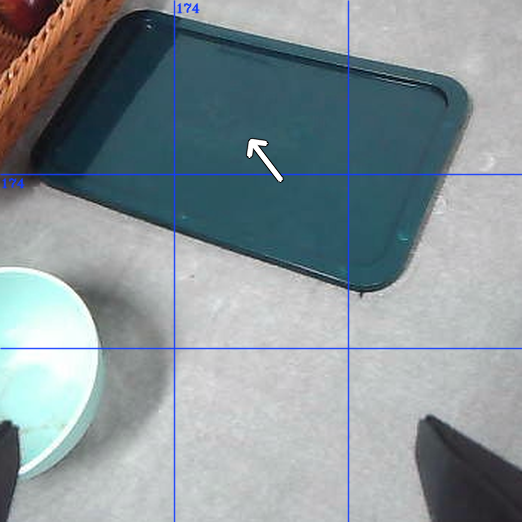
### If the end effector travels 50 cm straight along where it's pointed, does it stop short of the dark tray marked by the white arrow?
No.

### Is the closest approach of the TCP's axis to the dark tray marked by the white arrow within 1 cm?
No.

